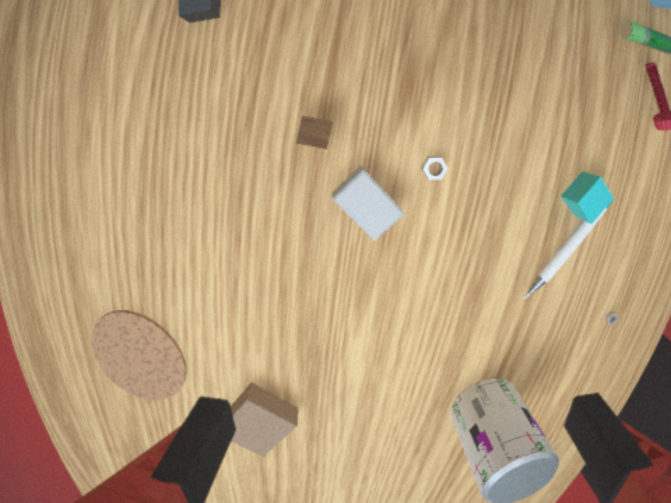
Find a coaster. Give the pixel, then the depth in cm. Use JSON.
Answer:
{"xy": [139, 355], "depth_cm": 31.4}

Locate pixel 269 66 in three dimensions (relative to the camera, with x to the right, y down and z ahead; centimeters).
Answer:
(-4.8, -12.9, 23.7)

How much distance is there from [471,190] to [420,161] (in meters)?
0.048

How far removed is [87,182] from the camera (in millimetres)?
261

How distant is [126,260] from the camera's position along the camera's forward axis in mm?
285

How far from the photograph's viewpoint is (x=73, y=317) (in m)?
0.304

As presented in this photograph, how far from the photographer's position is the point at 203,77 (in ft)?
0.781

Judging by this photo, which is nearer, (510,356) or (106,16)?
(106,16)

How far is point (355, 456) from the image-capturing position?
37.0 centimetres

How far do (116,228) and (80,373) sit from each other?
18.7cm

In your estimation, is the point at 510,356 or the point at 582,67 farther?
the point at 510,356

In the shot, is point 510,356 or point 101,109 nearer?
point 101,109

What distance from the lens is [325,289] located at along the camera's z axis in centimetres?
29.7

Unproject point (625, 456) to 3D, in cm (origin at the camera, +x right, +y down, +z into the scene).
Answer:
(6.7, 4.9, 6.0)

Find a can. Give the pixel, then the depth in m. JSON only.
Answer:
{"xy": [502, 442], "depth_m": 0.259}

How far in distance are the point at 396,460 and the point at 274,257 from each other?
10.78 inches

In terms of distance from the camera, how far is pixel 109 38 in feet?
0.727

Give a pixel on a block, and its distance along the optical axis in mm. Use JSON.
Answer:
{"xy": [366, 203], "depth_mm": 246}

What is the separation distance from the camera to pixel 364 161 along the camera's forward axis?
0.262 meters

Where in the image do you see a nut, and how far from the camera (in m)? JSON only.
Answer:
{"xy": [441, 168], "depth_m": 0.261}

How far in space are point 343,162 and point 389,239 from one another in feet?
0.225

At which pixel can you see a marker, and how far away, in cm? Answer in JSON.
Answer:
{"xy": [564, 253], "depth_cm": 28.0}

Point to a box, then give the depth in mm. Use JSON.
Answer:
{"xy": [262, 419], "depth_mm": 313}
